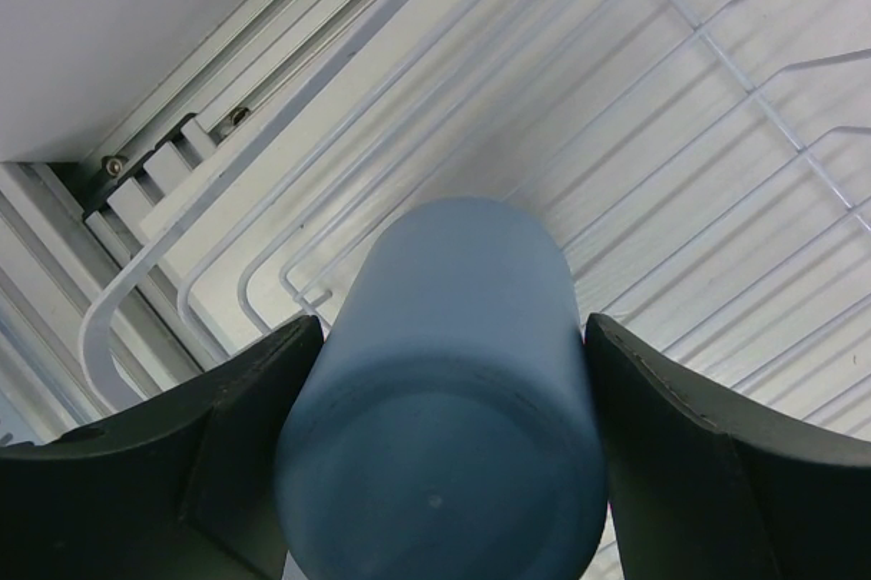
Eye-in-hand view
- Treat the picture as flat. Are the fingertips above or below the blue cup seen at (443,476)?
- Above
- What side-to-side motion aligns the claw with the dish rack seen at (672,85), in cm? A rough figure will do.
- Right by 9 cm
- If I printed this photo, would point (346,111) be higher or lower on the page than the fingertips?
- Higher
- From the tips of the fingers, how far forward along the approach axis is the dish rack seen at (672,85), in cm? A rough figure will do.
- 12 cm
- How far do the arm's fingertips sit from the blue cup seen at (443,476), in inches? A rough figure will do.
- 2 in
